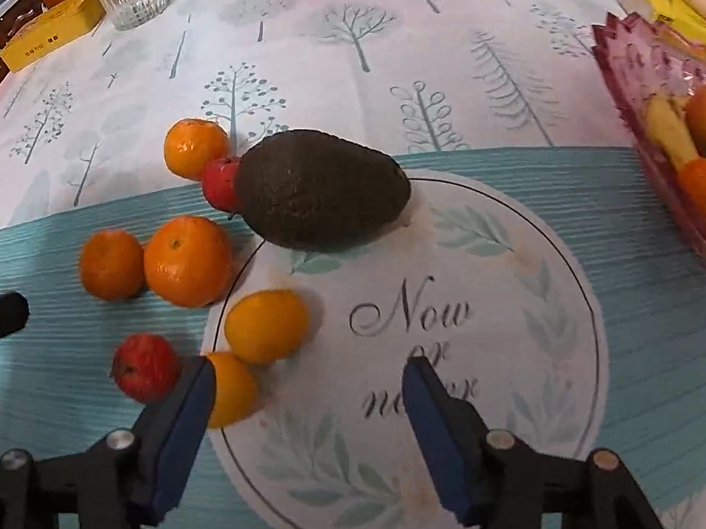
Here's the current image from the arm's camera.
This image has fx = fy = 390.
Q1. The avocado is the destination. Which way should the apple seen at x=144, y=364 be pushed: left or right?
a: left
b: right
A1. b

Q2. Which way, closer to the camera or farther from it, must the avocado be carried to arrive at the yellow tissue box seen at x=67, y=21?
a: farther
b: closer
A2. a

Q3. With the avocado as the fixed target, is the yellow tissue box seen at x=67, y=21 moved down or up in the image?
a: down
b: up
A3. a

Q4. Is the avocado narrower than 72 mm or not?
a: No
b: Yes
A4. b

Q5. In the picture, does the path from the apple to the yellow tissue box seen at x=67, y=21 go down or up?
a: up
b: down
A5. a

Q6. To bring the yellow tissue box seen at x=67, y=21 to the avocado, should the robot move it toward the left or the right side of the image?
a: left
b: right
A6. b

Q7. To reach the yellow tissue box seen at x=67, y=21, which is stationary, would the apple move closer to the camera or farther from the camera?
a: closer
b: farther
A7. b

